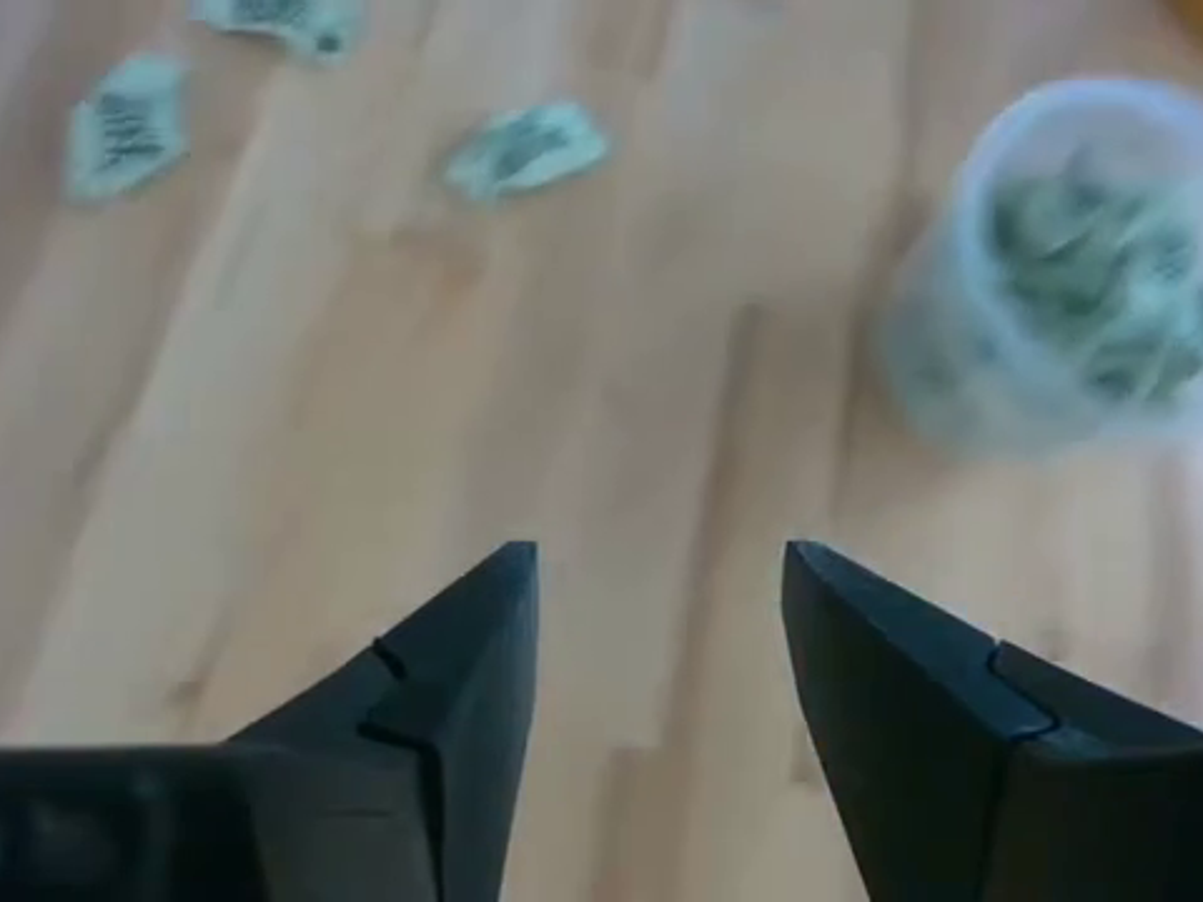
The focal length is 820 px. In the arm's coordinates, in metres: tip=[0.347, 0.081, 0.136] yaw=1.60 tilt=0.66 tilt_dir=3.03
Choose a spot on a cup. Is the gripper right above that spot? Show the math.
Cup: at (1121, 264)
Where the gripper would land: (585, 645)
Gap right in the image: about 0.136 m
Gap up in the image: about 0.094 m
Image right, in the arm's axes = (cos(yaw), sin(yaw)) = (cos(1.60), sin(1.60)) = (-0.029, 1.000)
Image up, in the arm's axes = (-sin(yaw), cos(yaw)) = (-1.000, -0.029)
Move = gap right * image right + gap up * image up = 0.136 * (-0.029, 1.000) + 0.094 * (-1.000, -0.029) = (-0.098, 0.133) m
Goal = tip + move = (0.347, 0.081) + (-0.098, 0.133) = (0.249, 0.214) m
Distance to move = sqrt((-0.098)^2 + 0.133^2) = 0.165 m
Lined up (within 0.02 m)? 0.165 >= 0.02, so no
